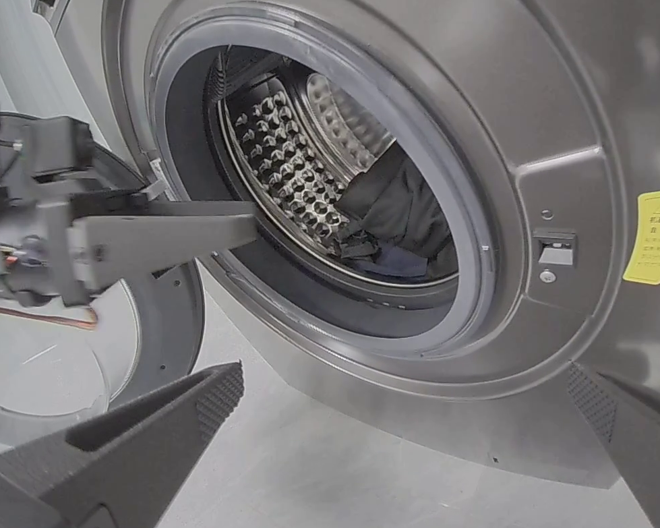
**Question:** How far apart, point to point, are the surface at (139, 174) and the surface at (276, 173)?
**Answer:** Straight line: 0.219 m.

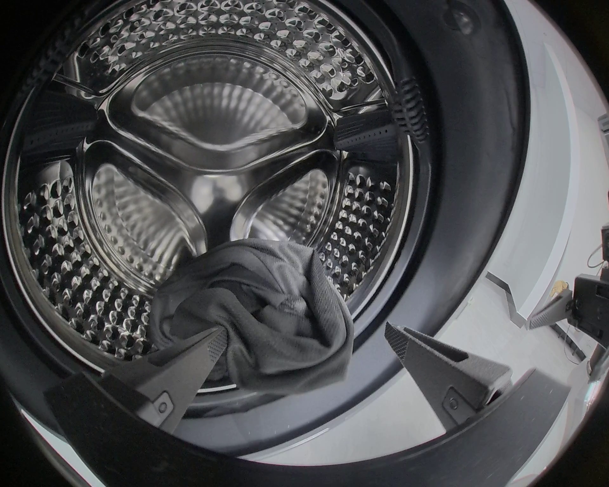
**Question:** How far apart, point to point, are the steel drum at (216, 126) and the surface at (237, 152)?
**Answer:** Straight line: 0.051 m.

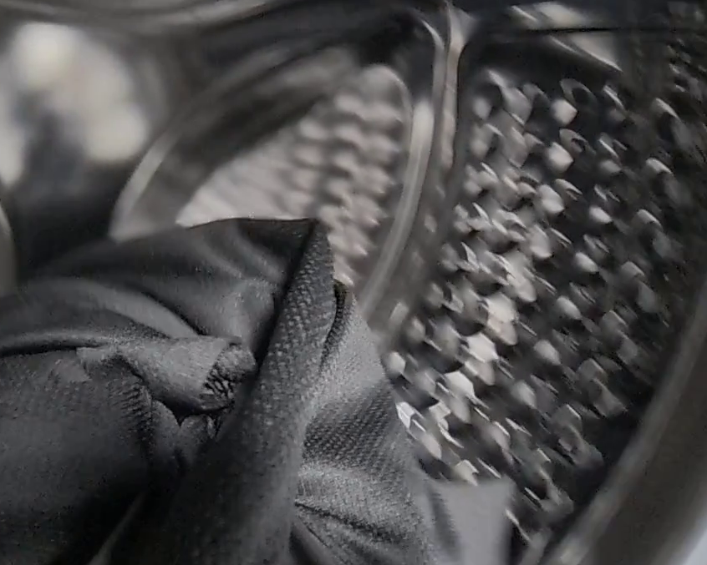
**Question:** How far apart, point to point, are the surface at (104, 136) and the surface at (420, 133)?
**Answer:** Straight line: 0.216 m.

